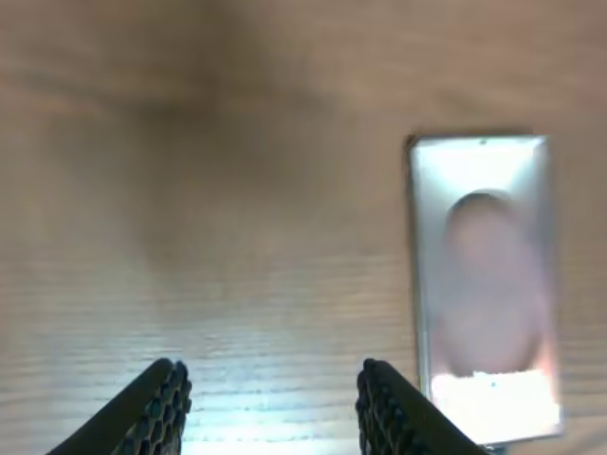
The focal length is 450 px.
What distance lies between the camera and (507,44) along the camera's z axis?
0.257 meters

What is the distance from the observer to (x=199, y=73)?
0.215 m

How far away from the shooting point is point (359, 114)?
0.769 ft

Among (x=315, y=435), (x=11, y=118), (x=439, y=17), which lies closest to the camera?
(x=11, y=118)

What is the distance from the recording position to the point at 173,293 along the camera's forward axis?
20.8cm

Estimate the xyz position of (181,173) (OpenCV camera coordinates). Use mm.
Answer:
(-59, -26, 211)

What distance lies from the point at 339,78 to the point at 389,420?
0.190m

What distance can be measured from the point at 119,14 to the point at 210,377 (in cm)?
17.9

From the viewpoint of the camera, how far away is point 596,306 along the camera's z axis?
26.7 centimetres

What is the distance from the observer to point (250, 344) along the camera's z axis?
0.217 metres

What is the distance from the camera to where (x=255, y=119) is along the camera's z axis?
22.1 centimetres

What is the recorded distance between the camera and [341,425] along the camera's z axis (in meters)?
0.227

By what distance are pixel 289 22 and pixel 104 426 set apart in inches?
8.36

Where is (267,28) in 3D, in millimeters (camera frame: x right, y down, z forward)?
(-18, -101, 224)

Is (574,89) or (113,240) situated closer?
(113,240)

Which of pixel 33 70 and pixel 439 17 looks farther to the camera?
pixel 439 17

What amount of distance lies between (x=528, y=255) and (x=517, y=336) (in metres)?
0.044

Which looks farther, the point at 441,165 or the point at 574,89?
the point at 574,89

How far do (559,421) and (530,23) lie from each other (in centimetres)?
22.4

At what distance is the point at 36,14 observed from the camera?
0.646ft

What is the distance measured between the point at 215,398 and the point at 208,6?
0.630 ft

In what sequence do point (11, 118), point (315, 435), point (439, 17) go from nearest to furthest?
point (11, 118) → point (315, 435) → point (439, 17)

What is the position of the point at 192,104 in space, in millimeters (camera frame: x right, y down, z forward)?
(-54, -60, 213)
